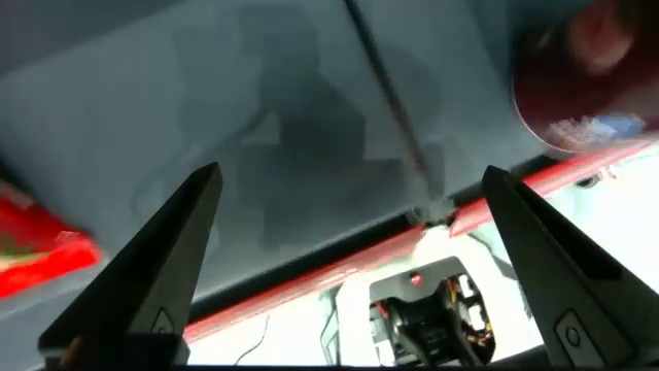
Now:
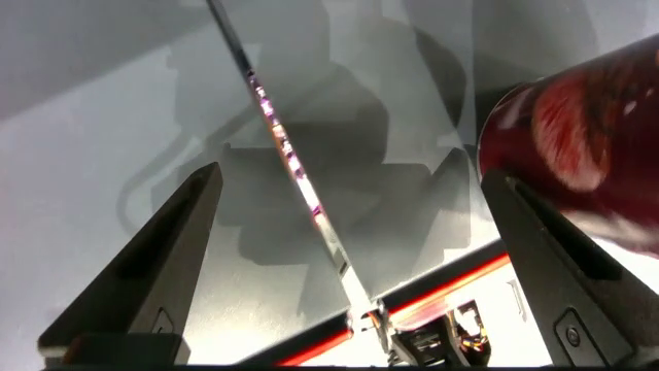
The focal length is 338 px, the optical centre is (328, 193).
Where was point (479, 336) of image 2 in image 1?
[483, 331]
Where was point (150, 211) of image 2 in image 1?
[231, 113]
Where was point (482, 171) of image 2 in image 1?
[518, 88]
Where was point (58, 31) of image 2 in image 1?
out of view
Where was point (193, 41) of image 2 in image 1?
out of view
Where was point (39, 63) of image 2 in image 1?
out of view
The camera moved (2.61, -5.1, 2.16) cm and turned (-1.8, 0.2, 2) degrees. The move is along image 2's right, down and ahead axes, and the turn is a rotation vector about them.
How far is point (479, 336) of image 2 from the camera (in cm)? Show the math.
Match in image 1: (483, 331)
Lens distortion: small
Without the rotation = (483, 331) rotated by (1.8, -0.2, -2) degrees = (484, 313)
Shift in y = 313 - 336 = -23 px
Pixels from centre = 313 - 193 = 120 px
Depth = (focal length × move down - pixels from centre × move ahead) / shift = (338 × (-5.1) - 120 × 2.16) / (-23) = (-1723.8 - 259.2) / (-23) = -1983 / (-23) = 86.2 cm
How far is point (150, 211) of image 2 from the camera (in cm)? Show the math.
Match in image 1: (231, 113)
Lens distortion: small
Without the rotation = (231, 113) rotated by (1.8, -0.2, -2) degrees = (226, 105)
Shift in y = 105 - 211 = -106 px
Pixels from centre = 105 - 193 = -88 px
Depth = (focal length × move down - pixels from centre × move ahead) / shift = (338 × (-5.1) - (-88) × 2.16) / (-106) = (-1723.8 - (-190.08)) / (-106) = -1533.72 / (-106) = 14.5 cm
